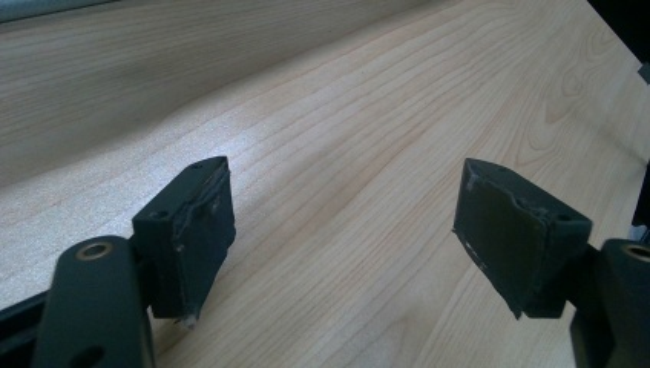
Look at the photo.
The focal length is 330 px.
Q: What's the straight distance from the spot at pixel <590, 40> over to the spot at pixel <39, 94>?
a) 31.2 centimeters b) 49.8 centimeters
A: b) 49.8 centimeters
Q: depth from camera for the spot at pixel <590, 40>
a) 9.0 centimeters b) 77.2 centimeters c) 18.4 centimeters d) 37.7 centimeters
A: d) 37.7 centimeters
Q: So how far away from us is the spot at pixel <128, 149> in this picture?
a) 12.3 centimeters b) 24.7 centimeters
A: a) 12.3 centimeters
